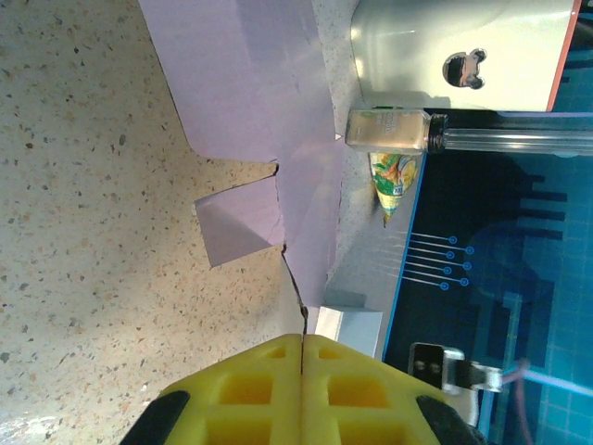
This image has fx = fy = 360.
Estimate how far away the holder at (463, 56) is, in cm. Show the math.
Actual span ≈ 20.0 cm
Edges: (354, 55), (566, 55)
Apparent span = 566 − 354 = 212 px
Depth = focal length × actual span ÷ apparent span = 360 × 20.0 ÷ 212 = 34.0 cm
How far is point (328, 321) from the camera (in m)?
0.419
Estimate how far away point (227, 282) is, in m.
0.265
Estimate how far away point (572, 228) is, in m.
0.749
